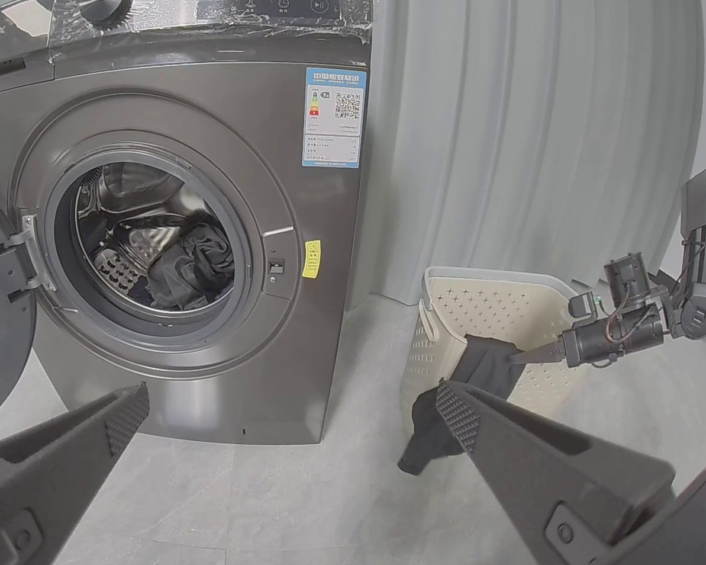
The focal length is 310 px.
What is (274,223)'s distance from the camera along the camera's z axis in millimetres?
369

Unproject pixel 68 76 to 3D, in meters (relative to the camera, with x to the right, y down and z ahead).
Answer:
(-0.319, -0.230, 0.204)

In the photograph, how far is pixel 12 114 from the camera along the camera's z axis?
7.87 inches

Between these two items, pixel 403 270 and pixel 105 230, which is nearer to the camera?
pixel 105 230

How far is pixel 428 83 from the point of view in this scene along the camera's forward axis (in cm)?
79.9

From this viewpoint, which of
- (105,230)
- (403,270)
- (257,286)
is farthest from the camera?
(403,270)

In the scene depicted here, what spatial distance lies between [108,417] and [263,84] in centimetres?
32.3

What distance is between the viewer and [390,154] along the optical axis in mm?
920

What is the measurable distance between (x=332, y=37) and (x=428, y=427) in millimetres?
592

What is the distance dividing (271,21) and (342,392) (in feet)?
2.638

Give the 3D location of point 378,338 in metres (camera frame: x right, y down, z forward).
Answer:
(0.084, 0.181, 1.014)

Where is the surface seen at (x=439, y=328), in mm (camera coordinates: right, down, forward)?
(159, 86, 569)

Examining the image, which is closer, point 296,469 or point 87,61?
point 87,61

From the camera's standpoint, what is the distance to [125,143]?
27.4 centimetres

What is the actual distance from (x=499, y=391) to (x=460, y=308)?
291 millimetres

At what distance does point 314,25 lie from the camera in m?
0.241

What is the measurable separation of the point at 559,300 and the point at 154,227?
3.280 feet

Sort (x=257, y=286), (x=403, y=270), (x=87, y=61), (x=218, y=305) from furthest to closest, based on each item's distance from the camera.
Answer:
(x=403, y=270), (x=218, y=305), (x=257, y=286), (x=87, y=61)

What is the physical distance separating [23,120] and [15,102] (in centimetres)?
2.8

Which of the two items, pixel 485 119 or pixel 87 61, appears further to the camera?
pixel 485 119

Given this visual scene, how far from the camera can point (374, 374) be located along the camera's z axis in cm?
88.2

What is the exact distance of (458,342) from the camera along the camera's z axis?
1.695 feet

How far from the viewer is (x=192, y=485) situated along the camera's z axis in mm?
523
